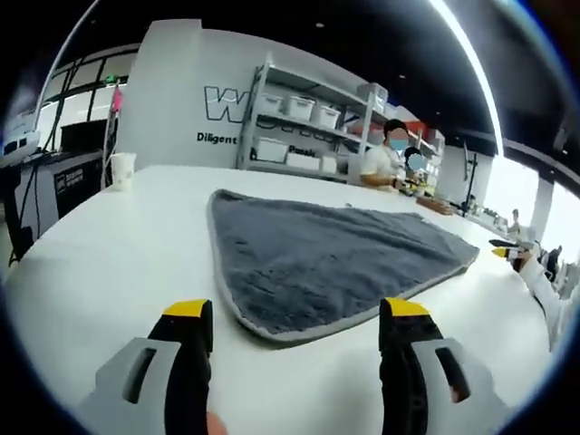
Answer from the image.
Camera distance of the grey towel at (326, 254)? Answer in cm. Roughly is fine. Answer: 23
Depth to pixel (328, 358), please. Answer in cm. Roughly is fine. Answer: 10
depth from camera for pixel (199, 135)
Answer in cm. Roughly is fine. Answer: 208
Camera-to-pixel (223, 146) range? Answer in cm. Roughly is fine. Answer: 227
From this vantage point, how far off is pixel (326, 259)? Answer in cm. Roughly is fine. Answer: 22
Compute the depth of pixel (246, 271) in camera coordinates. Answer in cm. Roughly is fine. Answer: 17
